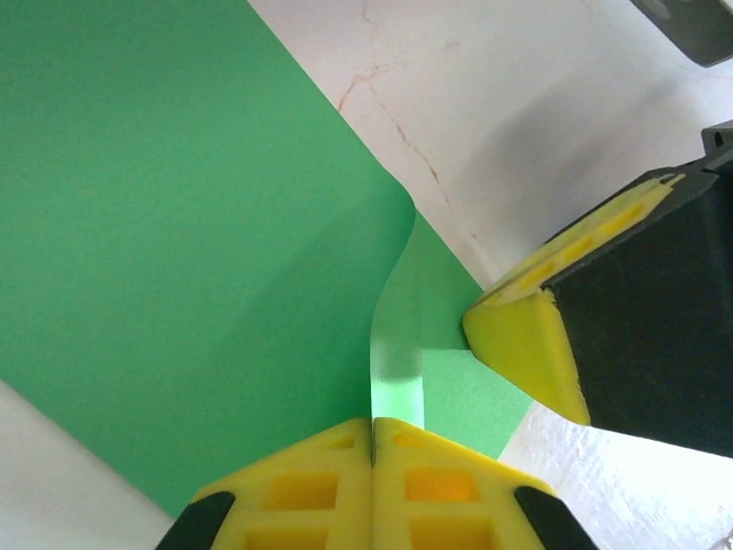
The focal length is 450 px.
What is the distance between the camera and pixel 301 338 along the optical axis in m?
0.115

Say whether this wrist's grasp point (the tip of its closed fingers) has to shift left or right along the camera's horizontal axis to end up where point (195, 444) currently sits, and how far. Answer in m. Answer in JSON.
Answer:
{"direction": "left", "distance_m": 0.041}

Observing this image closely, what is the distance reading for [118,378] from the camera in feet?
0.316

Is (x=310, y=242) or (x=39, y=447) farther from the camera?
(x=310, y=242)

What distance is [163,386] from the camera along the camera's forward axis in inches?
3.94

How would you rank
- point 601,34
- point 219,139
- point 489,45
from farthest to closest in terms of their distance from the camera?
1. point 601,34
2. point 489,45
3. point 219,139

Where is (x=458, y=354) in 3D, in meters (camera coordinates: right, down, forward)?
(0.028, 0.024, 0.136)

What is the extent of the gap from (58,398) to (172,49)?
0.083m

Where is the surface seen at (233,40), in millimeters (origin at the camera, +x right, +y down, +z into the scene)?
(-35, -60, 115)

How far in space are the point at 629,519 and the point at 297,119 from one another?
0.177m

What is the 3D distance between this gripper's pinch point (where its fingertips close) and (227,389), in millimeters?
38

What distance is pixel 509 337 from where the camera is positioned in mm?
115

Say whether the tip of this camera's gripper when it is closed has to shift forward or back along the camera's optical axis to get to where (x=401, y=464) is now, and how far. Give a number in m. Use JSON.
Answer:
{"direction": "back", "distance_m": 0.022}

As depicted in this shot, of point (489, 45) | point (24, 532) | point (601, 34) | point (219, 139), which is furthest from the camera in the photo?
point (601, 34)

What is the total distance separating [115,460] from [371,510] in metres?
0.064

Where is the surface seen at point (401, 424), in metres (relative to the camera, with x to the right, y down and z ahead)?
(0.007, 0.029, 0.086)

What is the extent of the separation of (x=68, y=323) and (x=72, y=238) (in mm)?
18

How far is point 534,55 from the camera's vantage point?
0.165m

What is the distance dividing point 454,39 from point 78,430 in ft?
0.500

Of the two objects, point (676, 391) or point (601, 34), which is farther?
point (601, 34)

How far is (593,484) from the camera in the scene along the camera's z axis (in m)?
0.155

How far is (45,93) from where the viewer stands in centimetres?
9.6

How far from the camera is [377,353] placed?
124 millimetres

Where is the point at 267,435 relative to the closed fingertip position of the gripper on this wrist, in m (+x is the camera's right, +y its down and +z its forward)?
(-0.026, 0.004, 0.015)

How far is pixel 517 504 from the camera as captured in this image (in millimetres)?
61

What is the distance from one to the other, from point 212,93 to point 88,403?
0.253ft

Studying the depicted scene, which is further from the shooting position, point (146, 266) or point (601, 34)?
point (601, 34)
